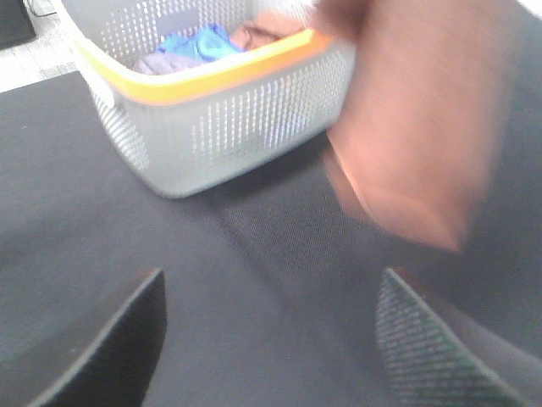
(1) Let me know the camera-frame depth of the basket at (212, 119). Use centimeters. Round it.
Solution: It's 47 centimeters away.
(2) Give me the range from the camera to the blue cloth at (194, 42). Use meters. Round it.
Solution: Approximately 0.69 meters.
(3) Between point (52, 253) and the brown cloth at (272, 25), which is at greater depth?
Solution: The brown cloth at (272, 25) is the farther one.
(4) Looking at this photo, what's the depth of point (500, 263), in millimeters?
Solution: I'd estimate 523 millimeters.
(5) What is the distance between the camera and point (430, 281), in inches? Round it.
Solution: Depth: 20 inches.
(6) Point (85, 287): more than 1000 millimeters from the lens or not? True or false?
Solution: False.
